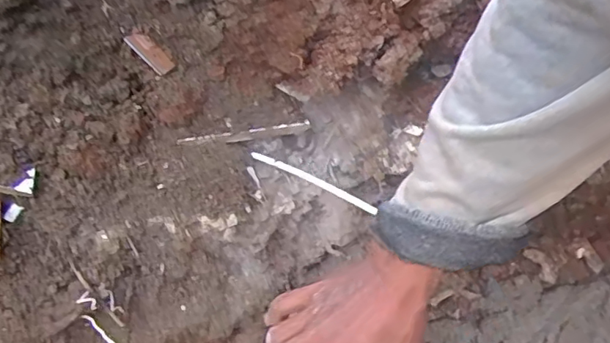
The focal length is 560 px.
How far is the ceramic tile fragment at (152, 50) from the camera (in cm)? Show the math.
Endpoints: (131, 32), (170, 71)
Actual size ≈ 4.0 cm
Size in the image = √((170 − 131)² + (71 − 32)²) = 55 px
Distance from the camera = focal length × actual size ÷ size in the image = 560 × 4.0 ÷ 55 = 40.7 cm
